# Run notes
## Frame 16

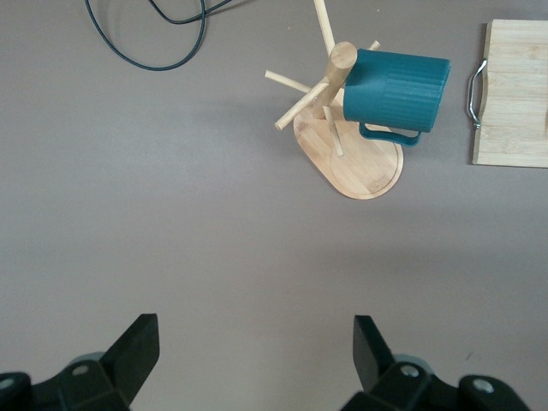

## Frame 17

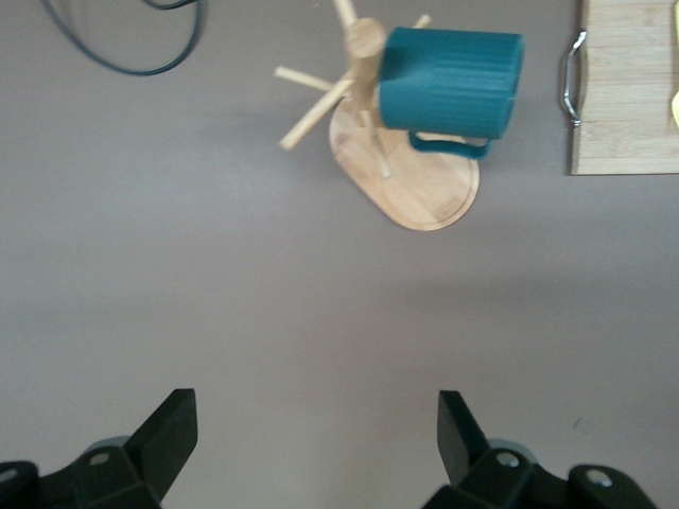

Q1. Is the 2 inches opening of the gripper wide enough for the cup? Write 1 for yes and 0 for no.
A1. 0

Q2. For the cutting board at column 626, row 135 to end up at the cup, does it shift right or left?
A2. left

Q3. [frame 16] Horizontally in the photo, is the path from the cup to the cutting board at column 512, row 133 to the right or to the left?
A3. right

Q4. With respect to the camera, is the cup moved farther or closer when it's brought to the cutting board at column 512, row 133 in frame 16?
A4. farther

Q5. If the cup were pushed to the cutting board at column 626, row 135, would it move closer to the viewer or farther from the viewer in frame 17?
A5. farther

